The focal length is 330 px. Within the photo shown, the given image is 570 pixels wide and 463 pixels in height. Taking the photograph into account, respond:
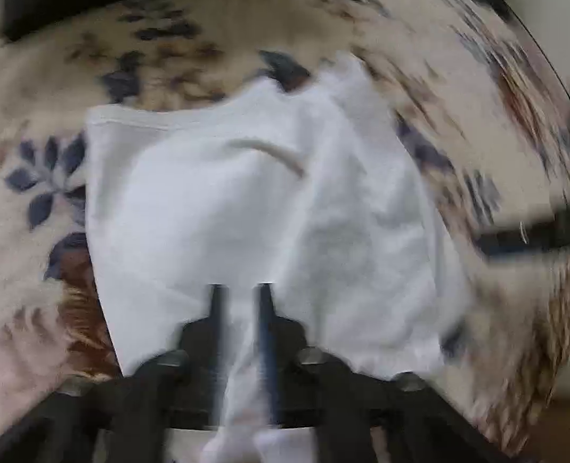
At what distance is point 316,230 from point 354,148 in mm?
69

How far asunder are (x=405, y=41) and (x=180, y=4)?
0.861 feet

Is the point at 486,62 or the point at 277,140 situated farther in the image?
the point at 486,62

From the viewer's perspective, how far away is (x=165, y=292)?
167 mm

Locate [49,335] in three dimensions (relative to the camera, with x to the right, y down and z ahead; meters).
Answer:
(-0.142, 0.069, 0.155)

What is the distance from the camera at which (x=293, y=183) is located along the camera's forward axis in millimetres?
195

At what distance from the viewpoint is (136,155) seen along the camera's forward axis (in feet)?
0.649

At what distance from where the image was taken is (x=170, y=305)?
16.5 centimetres

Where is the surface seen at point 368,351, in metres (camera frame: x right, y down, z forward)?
(0.051, 0.071, 0.180)

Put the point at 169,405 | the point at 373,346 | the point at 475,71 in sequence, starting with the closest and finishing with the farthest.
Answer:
1. the point at 169,405
2. the point at 373,346
3. the point at 475,71

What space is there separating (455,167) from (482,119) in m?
0.114

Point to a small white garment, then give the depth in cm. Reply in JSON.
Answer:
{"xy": [254, 209], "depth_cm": 18.4}

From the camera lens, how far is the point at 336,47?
0.944 feet

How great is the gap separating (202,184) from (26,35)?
232 mm

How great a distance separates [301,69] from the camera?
26.5 centimetres

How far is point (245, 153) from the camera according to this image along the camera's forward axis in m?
0.191

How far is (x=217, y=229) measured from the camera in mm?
176

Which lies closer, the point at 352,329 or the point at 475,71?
the point at 352,329
